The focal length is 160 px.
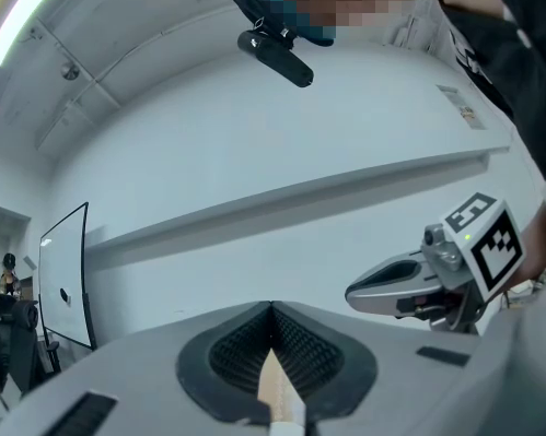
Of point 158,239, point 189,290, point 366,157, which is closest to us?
point 366,157

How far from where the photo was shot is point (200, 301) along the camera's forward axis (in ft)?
2.62

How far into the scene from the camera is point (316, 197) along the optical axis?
84.8 cm

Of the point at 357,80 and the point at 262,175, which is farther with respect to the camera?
the point at 357,80

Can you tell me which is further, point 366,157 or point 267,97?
point 267,97

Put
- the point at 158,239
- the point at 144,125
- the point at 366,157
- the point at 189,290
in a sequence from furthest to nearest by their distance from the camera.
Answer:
1. the point at 144,125
2. the point at 158,239
3. the point at 189,290
4. the point at 366,157

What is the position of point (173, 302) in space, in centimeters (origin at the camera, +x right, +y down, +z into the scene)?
(-57.8, 49.5, 81.2)

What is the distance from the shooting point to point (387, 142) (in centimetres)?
75.9

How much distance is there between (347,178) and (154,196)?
105.6 centimetres

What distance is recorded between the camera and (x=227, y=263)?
828mm

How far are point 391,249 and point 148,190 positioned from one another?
1.39 metres

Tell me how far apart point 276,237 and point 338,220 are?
1.078ft

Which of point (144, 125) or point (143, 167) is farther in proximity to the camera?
point (144, 125)

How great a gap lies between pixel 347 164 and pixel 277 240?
51.1 cm

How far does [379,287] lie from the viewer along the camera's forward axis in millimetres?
159

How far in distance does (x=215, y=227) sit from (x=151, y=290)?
0.59 metres

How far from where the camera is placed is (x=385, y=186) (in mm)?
819

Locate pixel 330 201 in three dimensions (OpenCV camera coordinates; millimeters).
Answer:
(302, -85, 834)

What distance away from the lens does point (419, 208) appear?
2.519 feet

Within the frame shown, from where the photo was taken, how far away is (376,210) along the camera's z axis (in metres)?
0.79

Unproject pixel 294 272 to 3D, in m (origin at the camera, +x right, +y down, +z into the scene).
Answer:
(0.107, 0.266, 0.778)

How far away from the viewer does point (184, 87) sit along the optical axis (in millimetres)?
1069

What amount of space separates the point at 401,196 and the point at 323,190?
456mm
